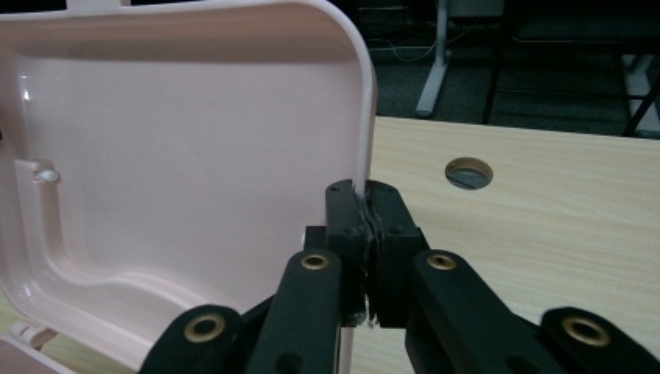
Does the lid @ x=187, y=179 sit beyond the 0.36 m mark from the camera? Return a boolean.
Answer:
False
Less than 0.14 m from the camera: is that where point x=417, y=271 is? Return a boolean.
Answer:
True
Let me know the depth of point x=396, y=91. In m, please.
Answer:
1.596 m
How far apart are the lid @ x=187, y=179 and point x=245, y=16 in real space, point to point? In m, please.
Answer:
0.088 m
What's the camera's distance to point x=544, y=14? In m, please.
Answer:
0.966 m
Give the 3D distance separating point x=629, y=262 and point x=365, y=19. In m, please.
Answer:
2.163 m
